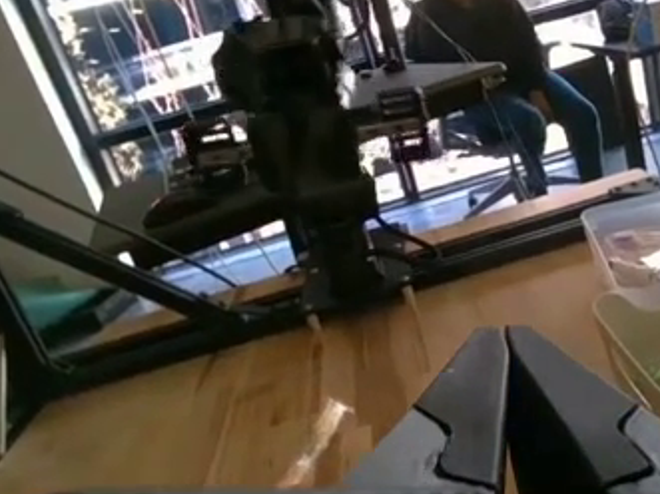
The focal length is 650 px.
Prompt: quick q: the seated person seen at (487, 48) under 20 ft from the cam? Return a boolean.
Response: True

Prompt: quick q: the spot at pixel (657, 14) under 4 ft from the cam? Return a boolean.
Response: False

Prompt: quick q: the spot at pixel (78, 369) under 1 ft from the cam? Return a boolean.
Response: False

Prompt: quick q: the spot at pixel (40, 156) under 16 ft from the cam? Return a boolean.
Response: True

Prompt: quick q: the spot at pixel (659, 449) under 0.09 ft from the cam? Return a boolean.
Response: False

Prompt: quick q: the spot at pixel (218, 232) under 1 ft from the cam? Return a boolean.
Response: False

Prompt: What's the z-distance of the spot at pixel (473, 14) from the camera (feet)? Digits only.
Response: 8.6

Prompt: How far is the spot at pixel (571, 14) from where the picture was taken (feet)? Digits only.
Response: 10.8

